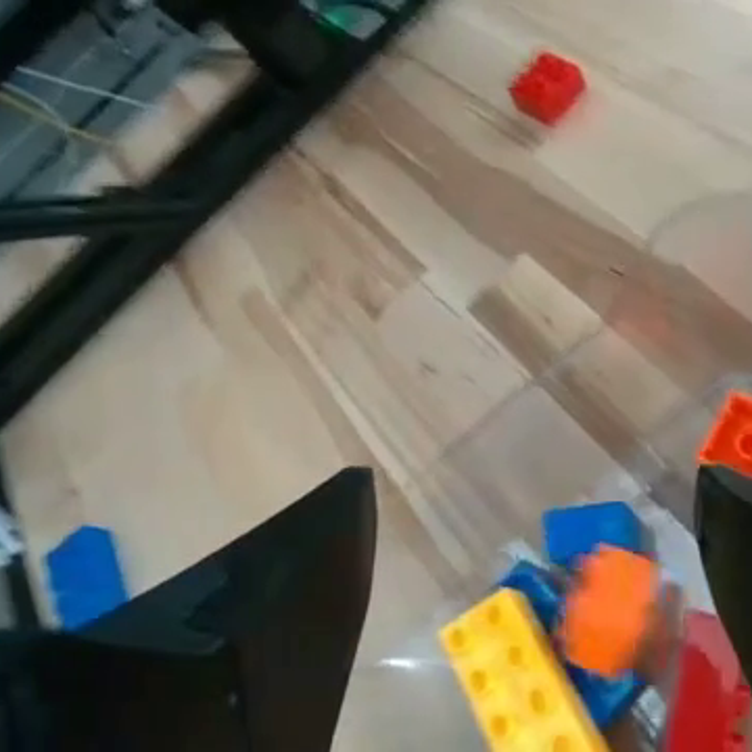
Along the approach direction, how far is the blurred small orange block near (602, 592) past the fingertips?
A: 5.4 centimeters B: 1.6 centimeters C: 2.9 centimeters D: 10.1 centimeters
D
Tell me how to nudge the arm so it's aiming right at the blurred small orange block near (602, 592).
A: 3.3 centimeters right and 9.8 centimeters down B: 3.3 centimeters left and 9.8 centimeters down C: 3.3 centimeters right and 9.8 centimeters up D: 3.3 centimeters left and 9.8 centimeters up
A
